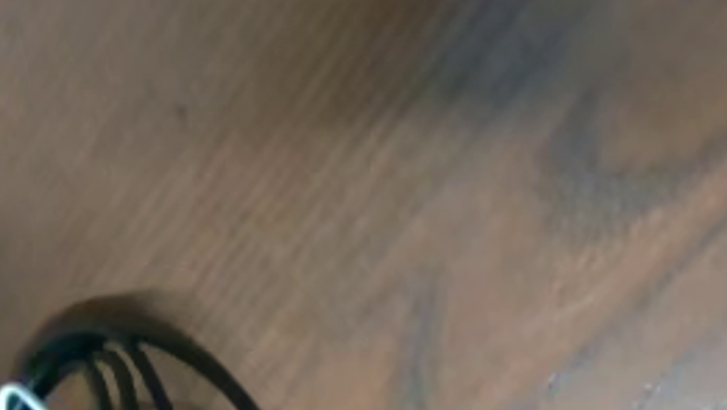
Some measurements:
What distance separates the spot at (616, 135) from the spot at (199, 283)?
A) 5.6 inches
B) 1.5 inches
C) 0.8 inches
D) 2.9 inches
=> A) 5.6 inches
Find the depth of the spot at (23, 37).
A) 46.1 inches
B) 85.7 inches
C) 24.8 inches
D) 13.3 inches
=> D) 13.3 inches
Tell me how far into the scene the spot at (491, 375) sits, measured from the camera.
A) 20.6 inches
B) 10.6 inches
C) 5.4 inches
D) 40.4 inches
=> B) 10.6 inches
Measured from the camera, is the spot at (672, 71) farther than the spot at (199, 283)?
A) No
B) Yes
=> A) No
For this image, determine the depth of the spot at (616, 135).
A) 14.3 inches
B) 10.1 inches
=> B) 10.1 inches
